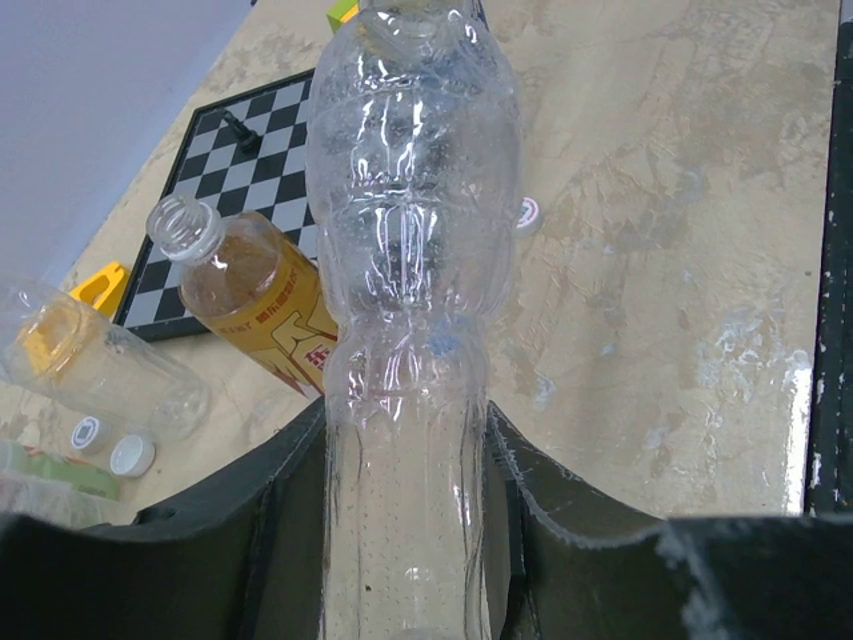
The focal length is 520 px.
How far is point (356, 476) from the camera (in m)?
0.101
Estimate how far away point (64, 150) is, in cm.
59.3
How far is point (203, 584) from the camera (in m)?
0.061
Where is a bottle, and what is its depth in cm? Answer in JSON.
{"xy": [249, 286], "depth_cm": 25.1}
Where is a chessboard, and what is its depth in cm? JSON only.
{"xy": [259, 179], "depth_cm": 50.2}
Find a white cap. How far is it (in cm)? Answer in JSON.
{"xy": [131, 459], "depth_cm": 40.0}
